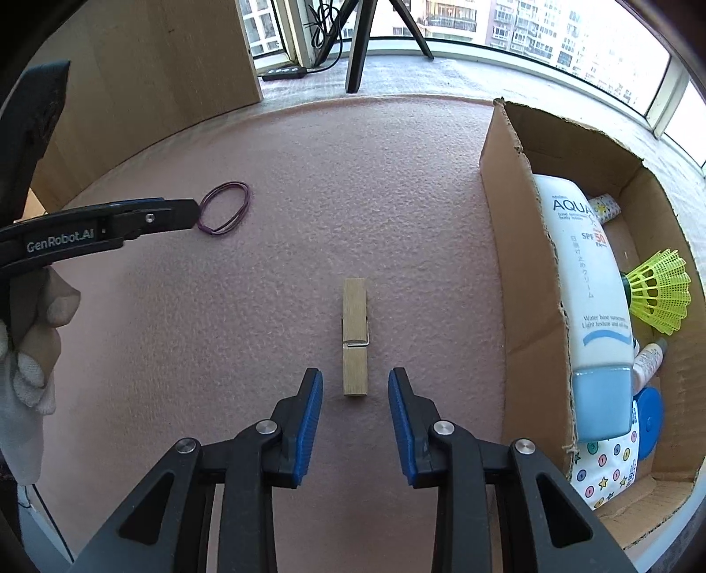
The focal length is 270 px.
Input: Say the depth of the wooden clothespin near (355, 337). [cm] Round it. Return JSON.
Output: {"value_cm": 14}
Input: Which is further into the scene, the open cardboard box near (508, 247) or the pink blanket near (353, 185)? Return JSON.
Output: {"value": "pink blanket"}
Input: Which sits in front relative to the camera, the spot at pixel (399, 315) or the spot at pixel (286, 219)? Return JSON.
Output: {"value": "spot at pixel (399, 315)"}
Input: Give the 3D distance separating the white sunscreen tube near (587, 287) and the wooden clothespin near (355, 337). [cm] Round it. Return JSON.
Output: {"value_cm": 11}
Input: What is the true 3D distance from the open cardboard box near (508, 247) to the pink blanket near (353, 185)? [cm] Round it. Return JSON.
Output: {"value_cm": 11}
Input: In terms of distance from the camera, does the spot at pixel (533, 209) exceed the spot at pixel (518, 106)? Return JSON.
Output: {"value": false}
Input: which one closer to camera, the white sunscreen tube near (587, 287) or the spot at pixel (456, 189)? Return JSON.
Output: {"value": "white sunscreen tube near (587, 287)"}
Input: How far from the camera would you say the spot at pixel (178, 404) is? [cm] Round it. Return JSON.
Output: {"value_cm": 14}
